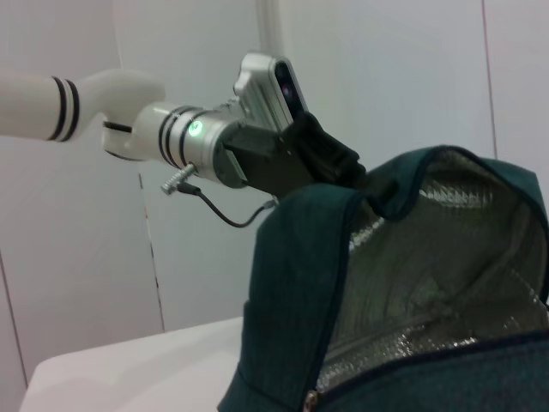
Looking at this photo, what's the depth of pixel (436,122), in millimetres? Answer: 665 mm
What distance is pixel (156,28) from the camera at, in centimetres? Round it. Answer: 138 cm
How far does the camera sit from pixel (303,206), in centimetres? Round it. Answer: 27 cm
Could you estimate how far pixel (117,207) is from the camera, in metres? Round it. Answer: 1.47 m
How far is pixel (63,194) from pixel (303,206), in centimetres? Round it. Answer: 133 cm
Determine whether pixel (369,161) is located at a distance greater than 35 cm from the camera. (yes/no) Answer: Yes
